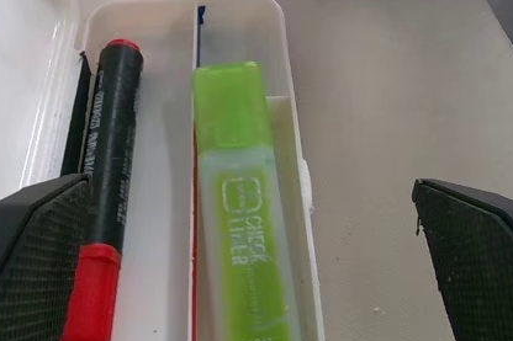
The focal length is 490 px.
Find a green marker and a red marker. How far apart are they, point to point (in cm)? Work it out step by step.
Green marker: pixel (247, 233), depth ≈ 15.2 cm
Red marker: pixel (101, 196), depth ≈ 16.4 cm
Offset in the image plane ≈ 4.9 cm
Depth offset = 16.4 - 15.2 = 1.2 cm
Straight-line distance = sqrt(offset in the image plane^2 + depth offset^2) = sqrt(4.9^2 + 1.2^2) = 5.0 cm
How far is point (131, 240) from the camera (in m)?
0.170
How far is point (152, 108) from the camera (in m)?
0.198
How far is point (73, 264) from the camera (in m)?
0.092
